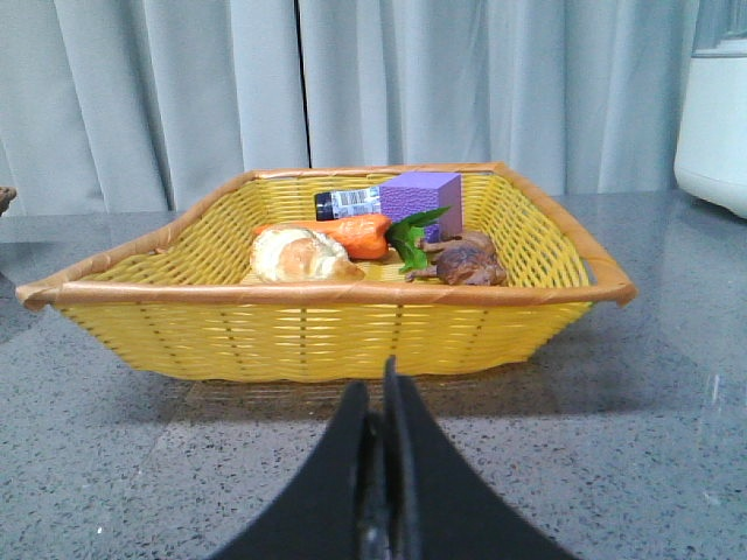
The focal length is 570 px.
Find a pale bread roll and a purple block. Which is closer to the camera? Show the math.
Pale bread roll: pixel (301, 256), depth: about 42.2 cm
Purple block: pixel (423, 198), depth: about 51.5 cm
Compare the depths: 42.2 < 51.5
Closer to the camera: pale bread roll
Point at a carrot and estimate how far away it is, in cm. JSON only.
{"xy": [351, 233], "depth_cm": 50.9}
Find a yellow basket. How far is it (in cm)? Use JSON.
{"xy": [328, 333], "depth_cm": 27.7}
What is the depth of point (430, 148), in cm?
74.2
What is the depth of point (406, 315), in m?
0.267
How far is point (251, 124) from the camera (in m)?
0.740
